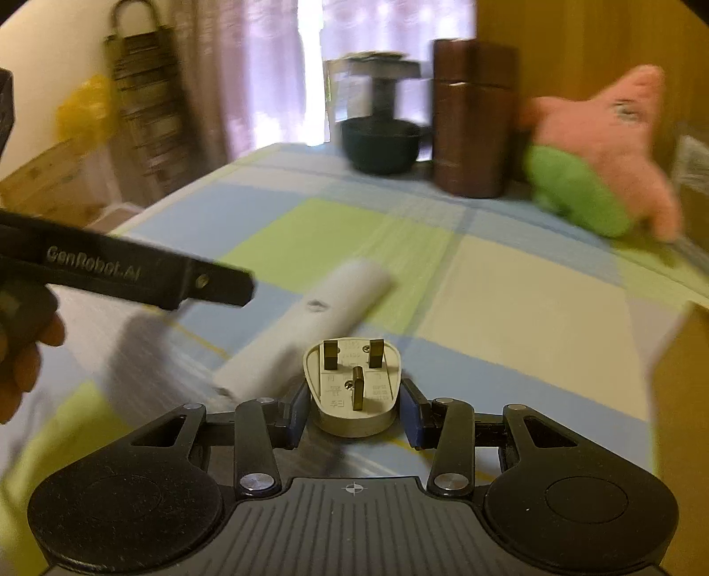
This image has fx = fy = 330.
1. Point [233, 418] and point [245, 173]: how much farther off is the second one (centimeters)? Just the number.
34.9
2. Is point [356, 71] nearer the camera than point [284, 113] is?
yes
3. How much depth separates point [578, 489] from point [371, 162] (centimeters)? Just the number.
36.4
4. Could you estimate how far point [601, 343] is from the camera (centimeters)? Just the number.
18.9
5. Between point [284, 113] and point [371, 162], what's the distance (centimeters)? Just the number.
130.6
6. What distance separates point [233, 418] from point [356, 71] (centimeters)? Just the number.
43.2
